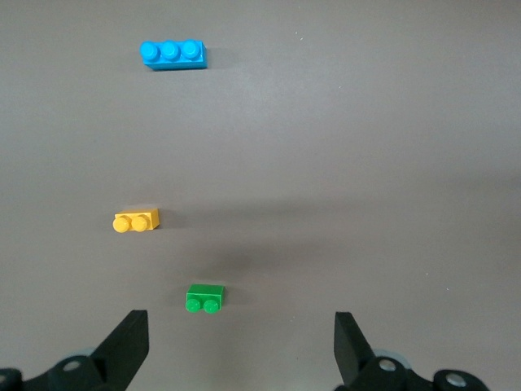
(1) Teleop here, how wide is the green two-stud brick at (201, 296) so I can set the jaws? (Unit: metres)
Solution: About 0.064 metres
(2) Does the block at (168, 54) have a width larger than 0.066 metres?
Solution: No
